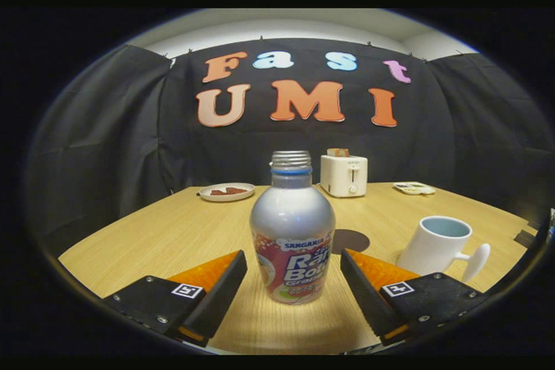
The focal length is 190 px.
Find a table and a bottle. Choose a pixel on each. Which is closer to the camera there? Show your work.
Table: at (159, 238), depth: about 29.4 cm
Bottle: at (292, 233), depth: about 12.3 cm
Compare the depths: 12.3 < 29.4
Closer to the camera: bottle
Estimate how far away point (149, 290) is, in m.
0.06
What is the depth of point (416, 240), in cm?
18.3
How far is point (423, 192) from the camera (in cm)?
52.2
